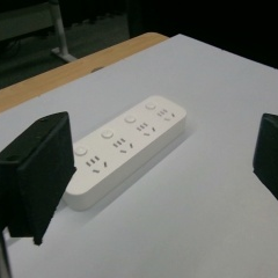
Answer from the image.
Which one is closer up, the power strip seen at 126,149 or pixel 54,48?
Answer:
the power strip seen at 126,149
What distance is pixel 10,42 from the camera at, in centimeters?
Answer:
213.6 cm
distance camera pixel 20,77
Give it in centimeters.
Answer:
183.3 cm
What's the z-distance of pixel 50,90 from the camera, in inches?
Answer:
18.0 in
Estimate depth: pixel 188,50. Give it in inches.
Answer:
22.9 in
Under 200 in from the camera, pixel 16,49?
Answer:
yes
